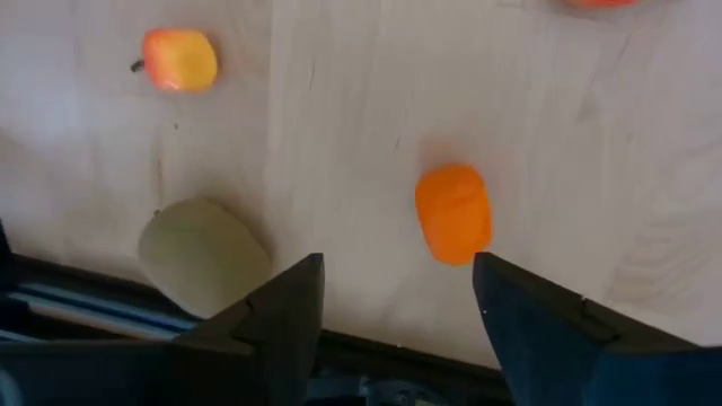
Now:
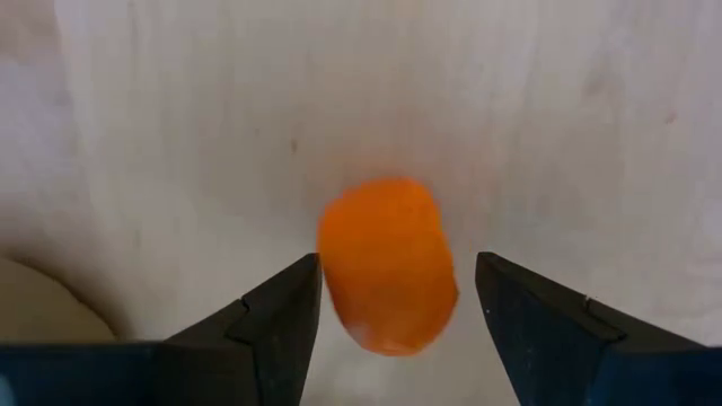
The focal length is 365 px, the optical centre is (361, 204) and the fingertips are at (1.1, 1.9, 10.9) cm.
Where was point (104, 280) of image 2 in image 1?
[266, 222]
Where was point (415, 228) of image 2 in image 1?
[470, 194]
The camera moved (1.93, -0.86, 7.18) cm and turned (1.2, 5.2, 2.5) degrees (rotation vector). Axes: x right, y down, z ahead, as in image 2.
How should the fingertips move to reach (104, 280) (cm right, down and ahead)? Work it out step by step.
Match in image 1: (266, 222)
Lens distortion: small
Without the rotation = (266, 222) rotated by (-1.2, -5.2, -2.5) degrees = (231, 235)
Disparity in x = 231 - 104 = 127 px
Pixels from centre = 231 - 361 = -130 px
Depth = (focal length * move right - pixels from centre * move ahead) / disparity = (365 * 1.93 - (-130) * 7.18) / 127 = (704.45 - (-933.4)) / 127 = 1637.85 / 127 = 12.9 cm
Right of the camera = (x - centre x) * depth / focal length = (104 - 361) * 12.9 / 365 = -9.1 cm
Down from the camera = (y - centre y) * depth / focal length = (280 - 204) * 12.9 / 365 = 2.7 cm
Offset = (right, down, depth) - fingertips = (-9.1, 2.7, 12.9) - (1.1, 1.9, 10.9) = (-10.2, 0.8, 2.0) cm
Between the fingers? no
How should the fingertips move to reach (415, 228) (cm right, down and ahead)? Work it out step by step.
Match in image 1: (470, 194)
Lens distortion: small
Without the rotation = (470, 194) rotated by (-1.2, -5.2, -2.5) degrees = (434, 198)
Disparity in y = 198 - 228 = -30 px
Pixels from centre = 198 - 204 = -6 px
Depth = (focal length * move down - pixels from centre * move ahead) / disparity = (365 * (-0.86) - (-6) * 7.18) / (-30) = (-313.9 - (-43.08)) / (-30) = -270.82 / (-30) = 9.0 cm
Right of the camera = (x - centre x) * depth / focal length = (415 - 361) * 9.0 / 365 = 1.3 cm
Down from the camera = (y - centre y) * depth / focal length = (228 - 204) * 9.0 / 365 = 0.6 cm
Offset = (right, down, depth) - fingertips = (1.3, 0.6, 9.0) - (1.1, 1.9, 10.9) = (0.2, -1.3, -1.9) cm
Between the fingers? no
